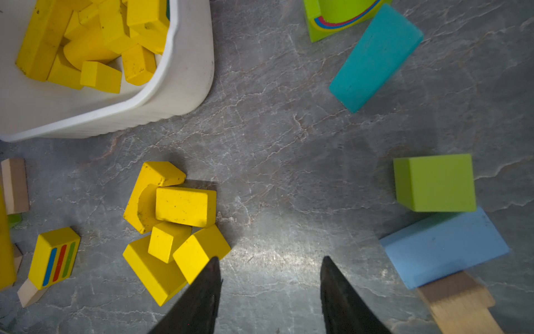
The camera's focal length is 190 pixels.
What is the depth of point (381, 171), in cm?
14.1
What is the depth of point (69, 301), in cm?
24.9
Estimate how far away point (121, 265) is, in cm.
22.1
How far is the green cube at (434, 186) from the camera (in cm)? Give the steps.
Physical size ≈ 3.0 cm
Edge pixels: (433, 156), (436, 211)
Size in the image = √((436 − 433)² + (211 − 156)²) = 55 px
Depth = focal length × physical size / size in the image = 190 × 3.0 / 55 = 10.4 cm
